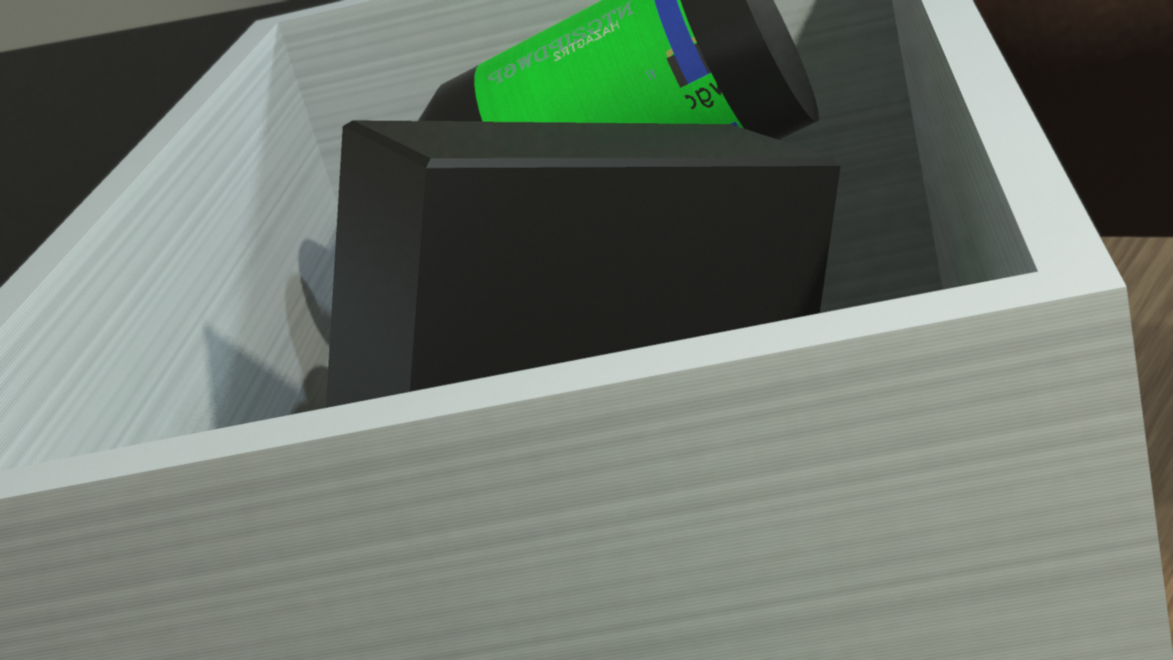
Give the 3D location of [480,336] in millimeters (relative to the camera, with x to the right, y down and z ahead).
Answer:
(-20, 1, 319)

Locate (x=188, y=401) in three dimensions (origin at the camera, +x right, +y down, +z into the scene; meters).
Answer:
(-0.093, 0.017, 0.393)

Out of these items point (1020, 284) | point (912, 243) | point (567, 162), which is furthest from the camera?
point (912, 243)

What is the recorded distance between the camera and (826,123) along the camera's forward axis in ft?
1.682

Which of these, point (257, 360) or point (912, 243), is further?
point (912, 243)

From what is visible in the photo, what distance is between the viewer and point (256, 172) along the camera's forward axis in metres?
0.468

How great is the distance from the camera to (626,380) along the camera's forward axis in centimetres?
22.9

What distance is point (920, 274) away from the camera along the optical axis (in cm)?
53.2

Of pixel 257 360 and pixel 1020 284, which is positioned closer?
pixel 1020 284

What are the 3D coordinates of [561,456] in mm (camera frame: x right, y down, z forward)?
(-3, 18, 235)

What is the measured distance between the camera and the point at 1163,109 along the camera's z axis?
66.72 inches

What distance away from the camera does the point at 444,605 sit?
0.247m

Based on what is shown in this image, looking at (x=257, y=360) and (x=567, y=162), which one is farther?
(x=257, y=360)

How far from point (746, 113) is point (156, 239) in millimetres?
145

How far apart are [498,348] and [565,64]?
0.122 meters

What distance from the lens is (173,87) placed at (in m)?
4.713

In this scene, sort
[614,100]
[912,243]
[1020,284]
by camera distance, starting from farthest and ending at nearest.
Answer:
1. [912,243]
2. [614,100]
3. [1020,284]

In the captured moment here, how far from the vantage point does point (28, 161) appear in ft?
14.261

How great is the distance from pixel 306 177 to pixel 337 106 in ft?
0.088

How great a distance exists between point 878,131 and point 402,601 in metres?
0.306

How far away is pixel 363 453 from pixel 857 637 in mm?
76

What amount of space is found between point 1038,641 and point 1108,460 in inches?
1.21

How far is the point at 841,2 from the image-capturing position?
0.497 metres
